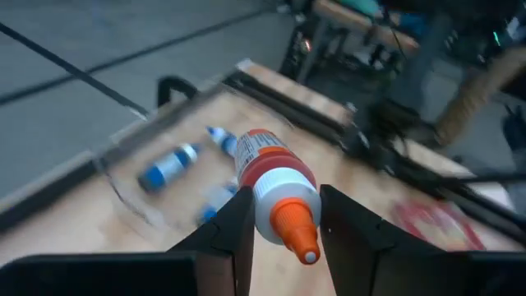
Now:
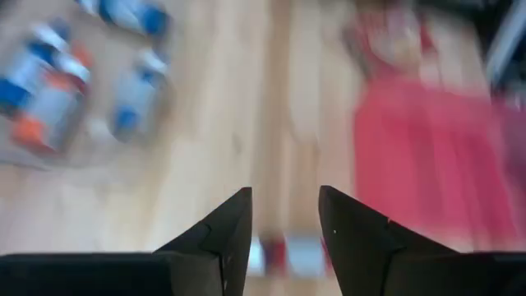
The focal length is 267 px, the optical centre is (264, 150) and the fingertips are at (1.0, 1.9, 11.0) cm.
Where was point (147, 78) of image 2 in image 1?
[230, 191]
